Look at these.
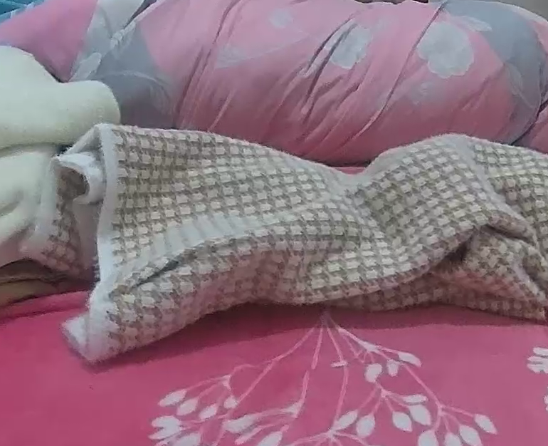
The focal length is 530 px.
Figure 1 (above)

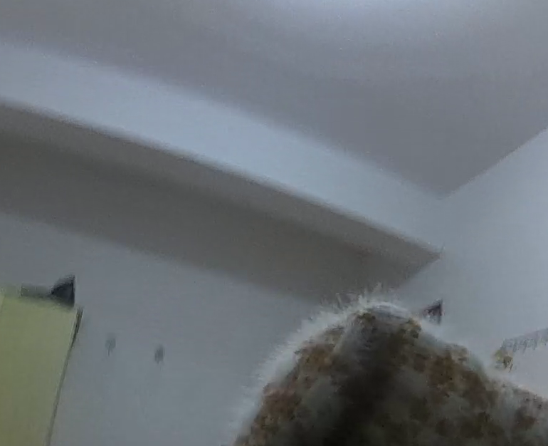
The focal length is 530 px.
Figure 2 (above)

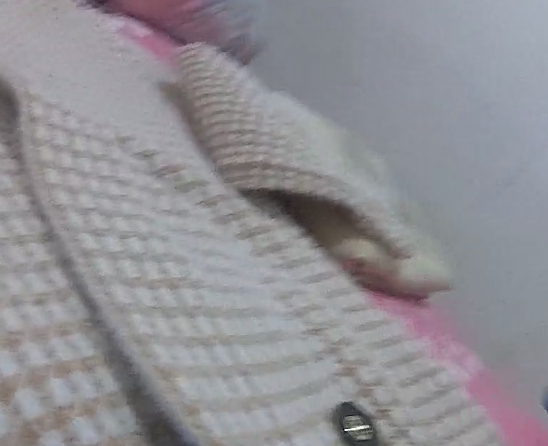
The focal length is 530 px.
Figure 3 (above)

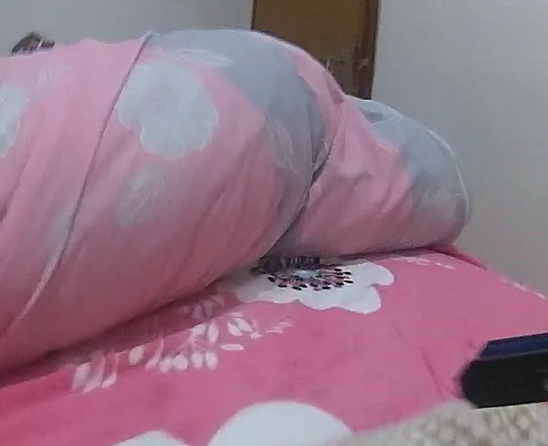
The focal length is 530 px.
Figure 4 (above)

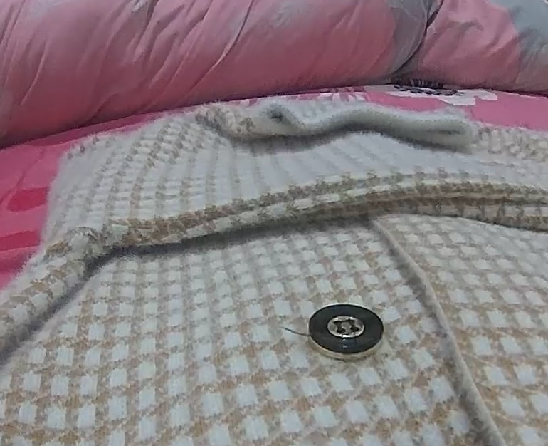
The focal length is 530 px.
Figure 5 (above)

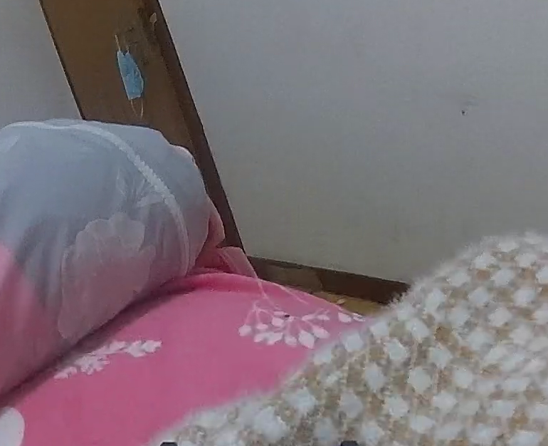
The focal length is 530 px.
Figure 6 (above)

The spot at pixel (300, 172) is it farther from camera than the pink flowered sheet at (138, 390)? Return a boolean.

True

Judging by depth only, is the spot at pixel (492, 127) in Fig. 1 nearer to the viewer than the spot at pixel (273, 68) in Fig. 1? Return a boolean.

False

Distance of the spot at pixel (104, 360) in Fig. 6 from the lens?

424 mm

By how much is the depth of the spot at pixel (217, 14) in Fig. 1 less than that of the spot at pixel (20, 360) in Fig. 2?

1535 mm

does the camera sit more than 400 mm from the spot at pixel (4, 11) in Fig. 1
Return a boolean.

True

